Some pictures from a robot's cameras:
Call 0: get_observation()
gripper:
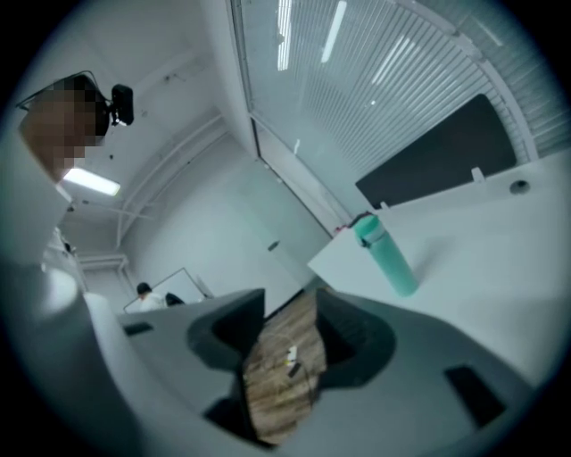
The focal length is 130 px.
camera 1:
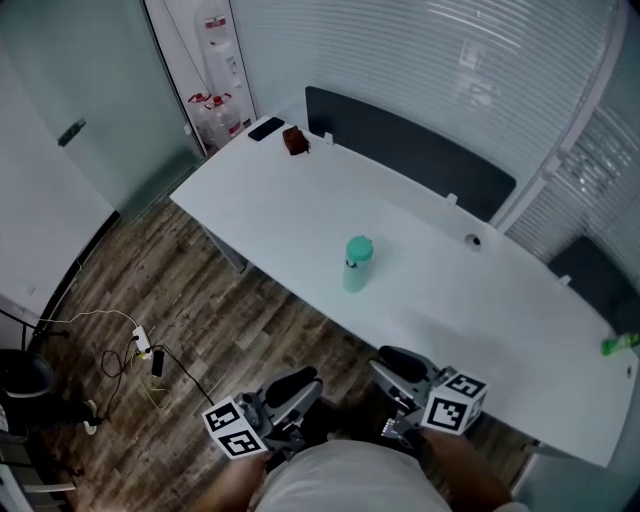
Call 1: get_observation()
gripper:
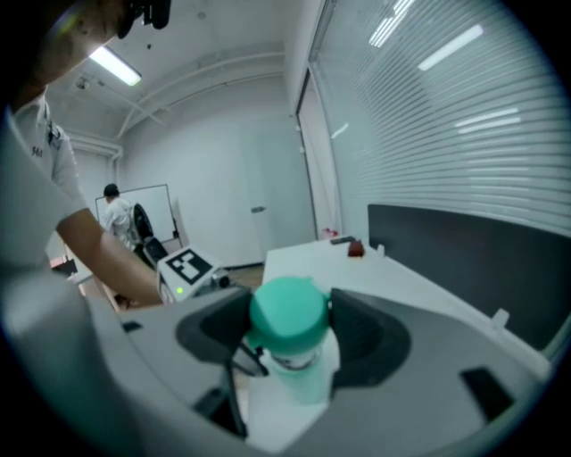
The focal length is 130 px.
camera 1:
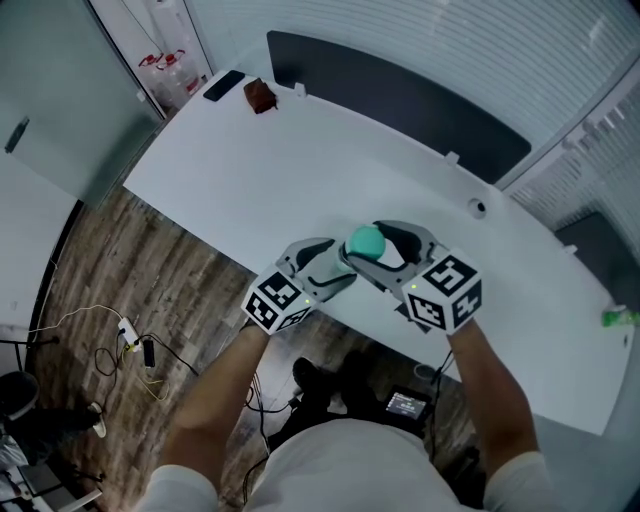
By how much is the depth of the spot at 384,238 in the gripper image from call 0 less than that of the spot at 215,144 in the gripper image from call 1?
1.75 m.
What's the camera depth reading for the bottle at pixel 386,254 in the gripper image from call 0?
0.24 m.
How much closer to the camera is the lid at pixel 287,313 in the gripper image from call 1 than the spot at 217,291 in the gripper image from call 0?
2.18 m.
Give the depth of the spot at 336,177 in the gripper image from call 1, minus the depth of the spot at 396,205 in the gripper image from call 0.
0.32 m.
